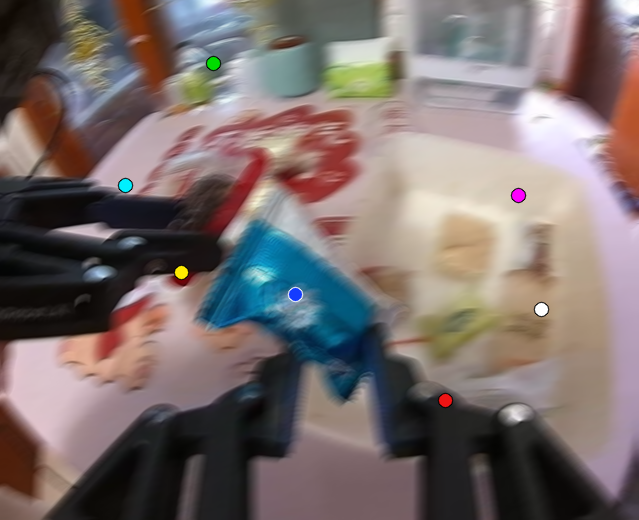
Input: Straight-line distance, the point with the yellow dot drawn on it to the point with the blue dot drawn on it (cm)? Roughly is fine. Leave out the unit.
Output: 5
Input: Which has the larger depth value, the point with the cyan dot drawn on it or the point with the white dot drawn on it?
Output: point with the cyan dot drawn on it
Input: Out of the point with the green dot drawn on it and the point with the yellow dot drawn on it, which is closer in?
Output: point with the yellow dot drawn on it
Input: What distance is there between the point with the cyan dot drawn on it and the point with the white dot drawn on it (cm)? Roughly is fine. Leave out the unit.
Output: 73
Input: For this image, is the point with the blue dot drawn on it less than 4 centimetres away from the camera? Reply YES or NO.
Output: NO
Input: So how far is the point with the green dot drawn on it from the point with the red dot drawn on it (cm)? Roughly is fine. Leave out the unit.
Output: 84
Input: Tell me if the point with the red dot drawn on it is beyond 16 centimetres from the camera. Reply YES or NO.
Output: NO
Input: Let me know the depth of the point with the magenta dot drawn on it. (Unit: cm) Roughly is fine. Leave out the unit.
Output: 31
